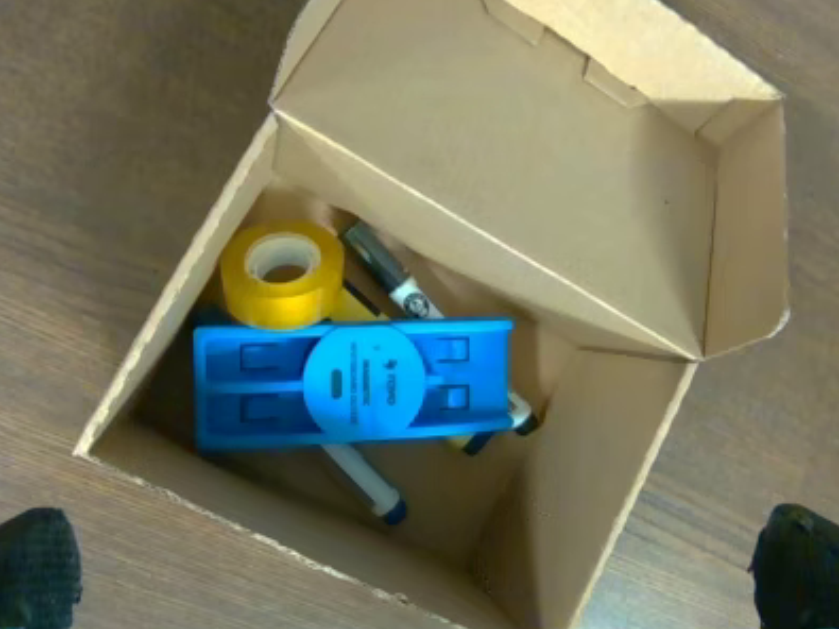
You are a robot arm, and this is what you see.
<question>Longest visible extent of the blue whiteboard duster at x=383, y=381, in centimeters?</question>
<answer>13.8cm</answer>
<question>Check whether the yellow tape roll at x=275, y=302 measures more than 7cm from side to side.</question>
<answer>Nope</answer>
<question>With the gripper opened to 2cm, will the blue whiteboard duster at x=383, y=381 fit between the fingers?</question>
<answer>Nope</answer>
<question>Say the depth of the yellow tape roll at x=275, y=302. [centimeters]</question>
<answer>29.1cm</answer>
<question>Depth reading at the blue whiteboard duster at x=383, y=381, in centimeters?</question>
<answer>30.4cm</answer>
